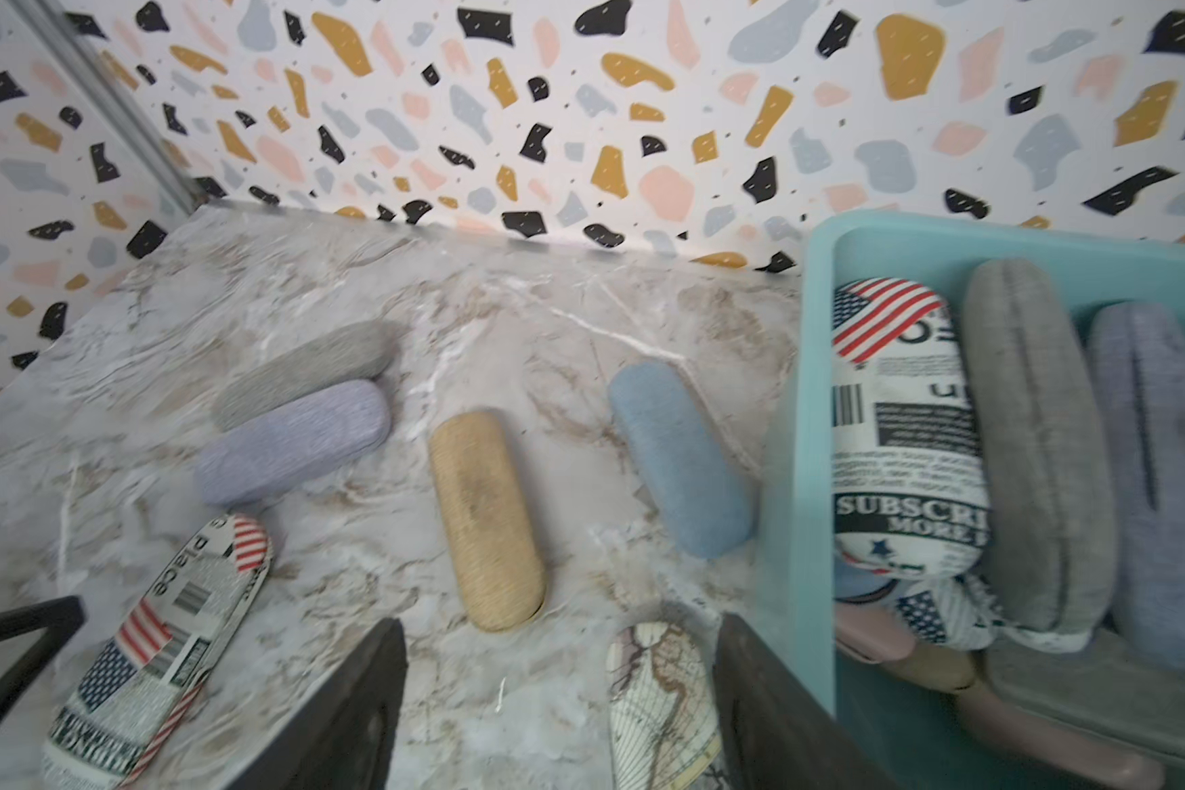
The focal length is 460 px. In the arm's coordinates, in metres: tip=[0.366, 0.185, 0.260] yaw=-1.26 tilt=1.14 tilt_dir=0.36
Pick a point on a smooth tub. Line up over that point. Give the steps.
Smooth tub: pixel (1018, 234)
Spot straight below the gripper: (602, 729)
Error right in the image ~ 0.231 m
Error up in the image ~ 0.187 m
Image right, in the arm's axes = (cos(yaw), sin(yaw)) = (cos(-1.26), sin(-1.26)) = (0.306, -0.952)
Image up, in the arm's axes = (-sin(yaw), cos(yaw)) = (0.952, 0.306)
Move = error right * image right + error up * image up = 0.231 * (0.306, -0.952) + 0.187 * (0.952, 0.306) = (0.249, -0.163) m
Target = tip + move = (0.366, 0.185) + (0.249, -0.163) = (0.615, 0.022) m
Length of the move = sqrt(0.249**2 + (-0.163)**2) = 0.298 m
Lined up before the move (within 0.02 m)? 0.298 >= 0.02, so no
